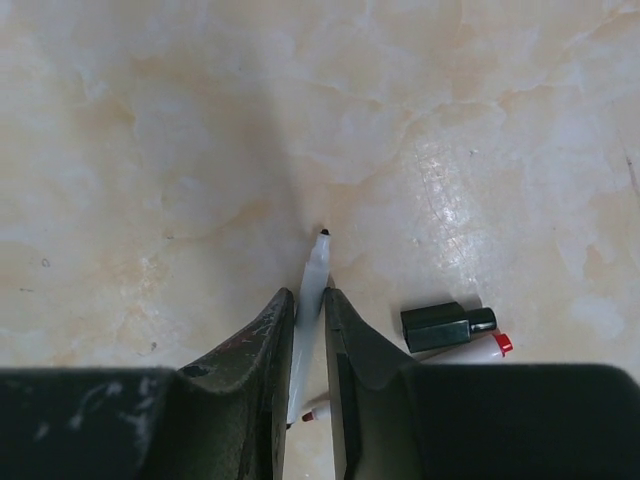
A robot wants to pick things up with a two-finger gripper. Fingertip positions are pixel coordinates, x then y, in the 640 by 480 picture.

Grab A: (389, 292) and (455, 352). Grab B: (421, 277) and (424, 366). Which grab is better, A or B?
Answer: B

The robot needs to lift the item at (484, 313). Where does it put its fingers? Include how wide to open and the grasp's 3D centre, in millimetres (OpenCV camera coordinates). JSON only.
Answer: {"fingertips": [[443, 277], [447, 361]], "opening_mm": 36, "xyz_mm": [49, 30, 154]}

